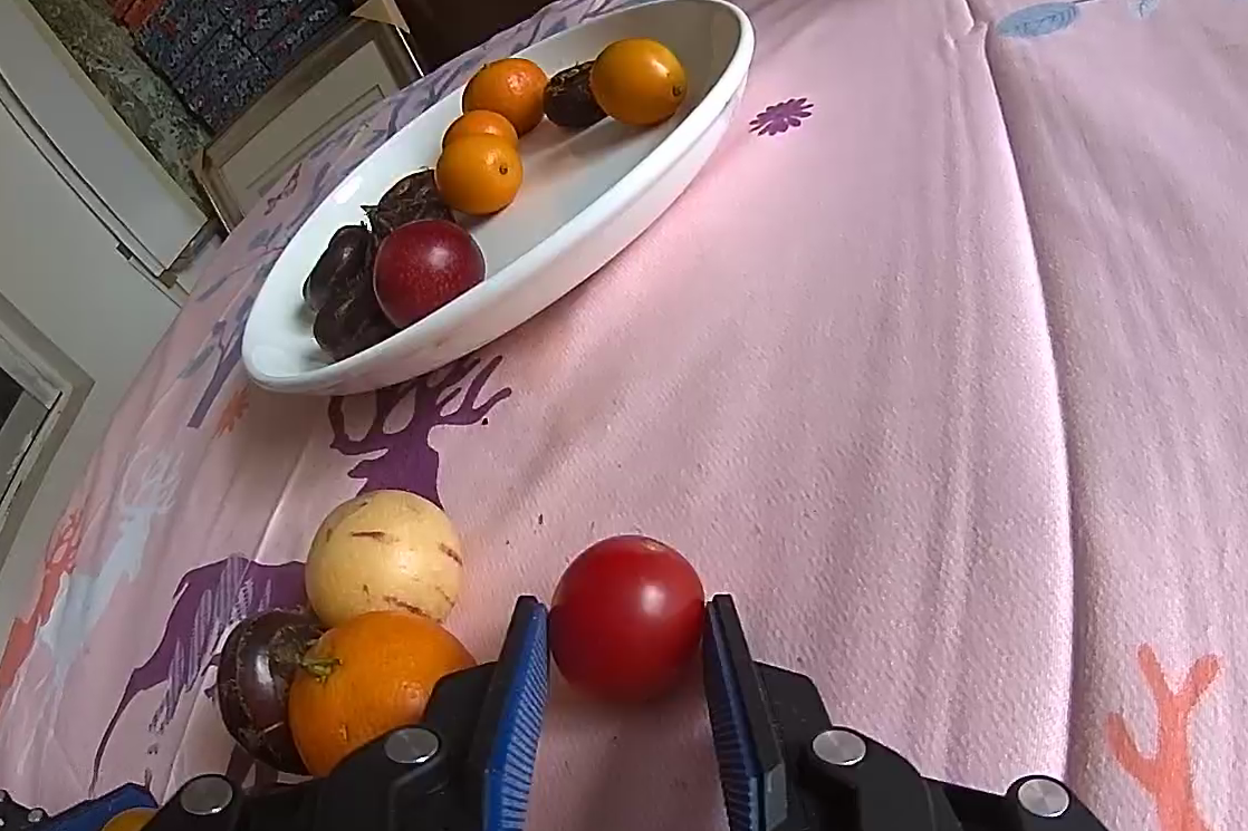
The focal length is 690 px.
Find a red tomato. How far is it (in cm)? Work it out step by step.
Position in the image: (625, 618)
Edges: (612, 699), (639, 537)
Apparent size = √((639 - 612)² + (699 - 537)²) = 164 px
Actual size ≈ 2.9 cm
Depth = focal length · actual size / apparent size = 690 · 2.9 / 164 = 12.2 cm
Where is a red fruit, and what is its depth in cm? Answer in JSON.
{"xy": [428, 260], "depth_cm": 20.8}
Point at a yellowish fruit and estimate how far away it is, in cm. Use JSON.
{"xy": [384, 552], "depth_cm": 15.2}
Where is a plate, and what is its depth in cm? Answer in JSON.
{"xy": [601, 215], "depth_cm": 17.6}
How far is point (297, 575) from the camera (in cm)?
21.2
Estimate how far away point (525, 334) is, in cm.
22.2
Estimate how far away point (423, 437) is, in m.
0.22
